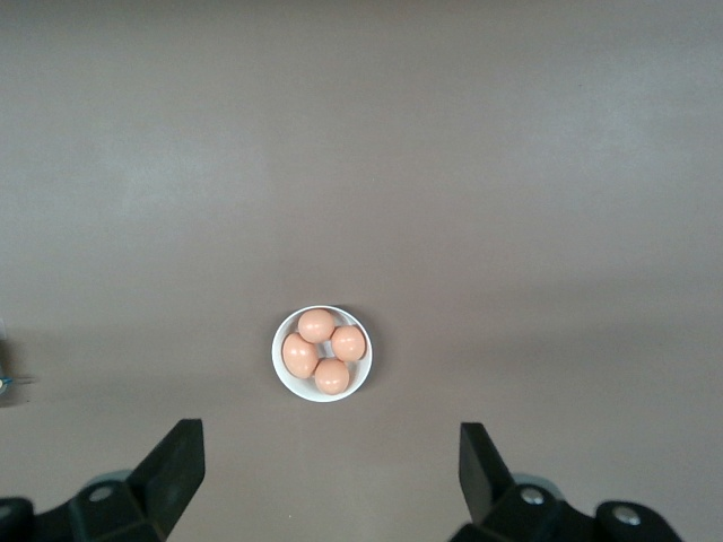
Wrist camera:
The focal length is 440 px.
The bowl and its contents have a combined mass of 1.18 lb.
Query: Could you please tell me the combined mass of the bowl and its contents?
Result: 1.18 lb
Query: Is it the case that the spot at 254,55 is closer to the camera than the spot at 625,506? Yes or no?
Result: no
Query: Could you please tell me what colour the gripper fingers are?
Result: Black
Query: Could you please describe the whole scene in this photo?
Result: A small white bowl holding four brown eggs sits on a plain greyish surface. Two dark gripper fingers reach in from the bottom corners, and part of another object is just visible at the left edge.
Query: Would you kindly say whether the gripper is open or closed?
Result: Open
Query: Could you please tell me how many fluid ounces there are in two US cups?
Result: 16 US fluid ounces
